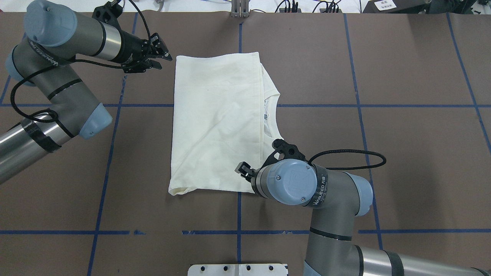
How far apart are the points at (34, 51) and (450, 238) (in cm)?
109.8
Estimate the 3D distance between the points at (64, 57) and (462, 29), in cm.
131.1
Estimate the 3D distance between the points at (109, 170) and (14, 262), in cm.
32.5
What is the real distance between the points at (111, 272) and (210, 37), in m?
0.818
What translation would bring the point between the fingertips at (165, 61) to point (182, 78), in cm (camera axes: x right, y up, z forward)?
1.3, -1.3, 15.2
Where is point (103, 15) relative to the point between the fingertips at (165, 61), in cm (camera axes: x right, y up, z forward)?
-9.2, 6.1, -15.7
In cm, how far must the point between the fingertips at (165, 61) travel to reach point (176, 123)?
19.5
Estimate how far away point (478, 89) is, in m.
0.933
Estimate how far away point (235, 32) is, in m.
1.011
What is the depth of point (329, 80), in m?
0.940
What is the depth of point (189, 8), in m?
1.192
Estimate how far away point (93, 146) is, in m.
0.843
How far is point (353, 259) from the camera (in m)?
0.460
